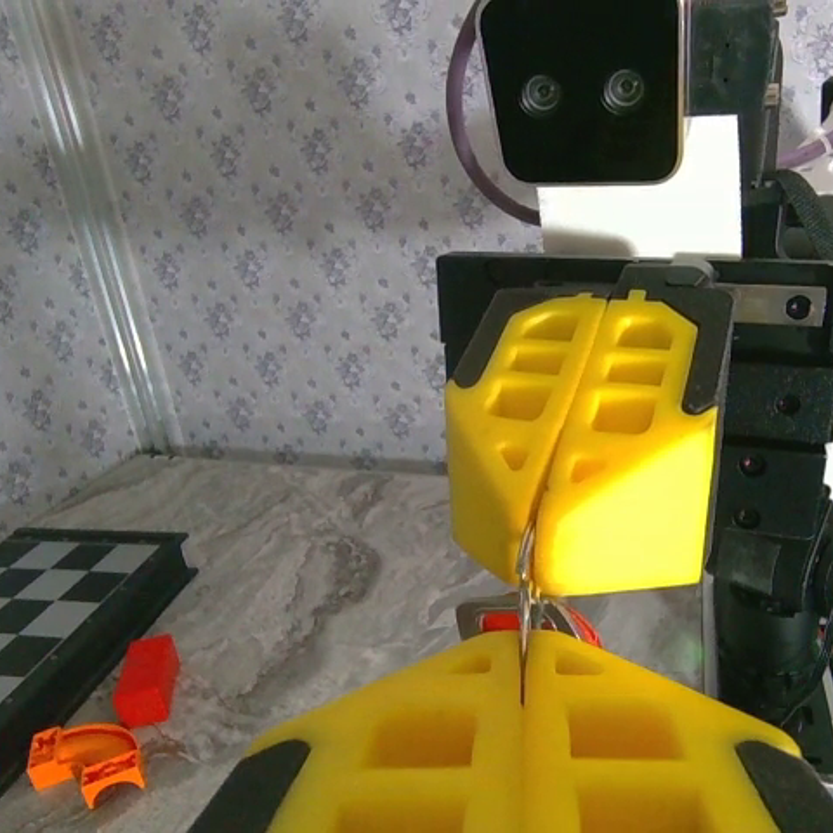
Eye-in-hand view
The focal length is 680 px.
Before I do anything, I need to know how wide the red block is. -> 3.6 cm
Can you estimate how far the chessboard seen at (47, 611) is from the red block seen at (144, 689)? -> 13.2 cm
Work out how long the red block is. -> 6.3 cm
